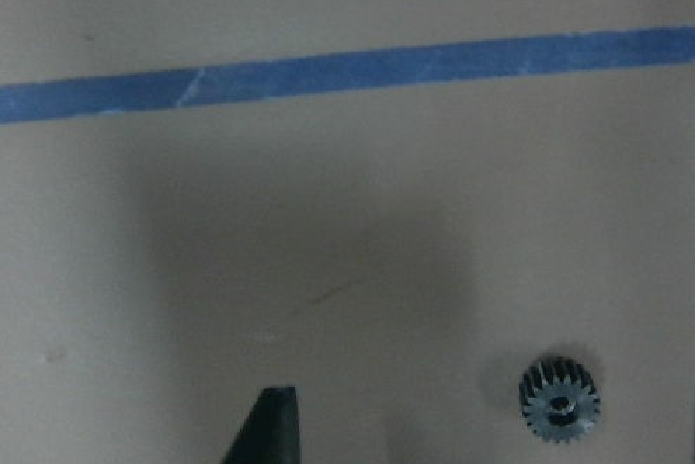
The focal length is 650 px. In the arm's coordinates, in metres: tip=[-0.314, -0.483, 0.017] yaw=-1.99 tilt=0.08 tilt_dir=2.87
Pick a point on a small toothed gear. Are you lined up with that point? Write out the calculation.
Small toothed gear: pixel (558, 394)
Spot straight below the gripper: (484, 346)
Error right in the image ≈ 0.020 m
Error up in the image ≈ -0.012 m
Image right, in the arm's axes = (cos(yaw), sin(yaw)) = (cos(-1.99), sin(-1.99)) = (-0.407, -0.913)
Image up, in the arm's axes = (-sin(yaw), cos(yaw)) = (0.913, -0.407)
Move = error right × image right + error up × image up = 0.020 × (-0.407, -0.913) + (-0.012) × (0.913, -0.407) = (-0.019, -0.013) m
New position = tip + move = (-0.314, -0.483) + (-0.019, -0.013) = (-0.333, -0.496) m
Distance to move = √((-0.019)² + (-0.013)²) = 0.023 m
Lined up (within 0.02 m)? 0.023 ≥ 0.02, so no
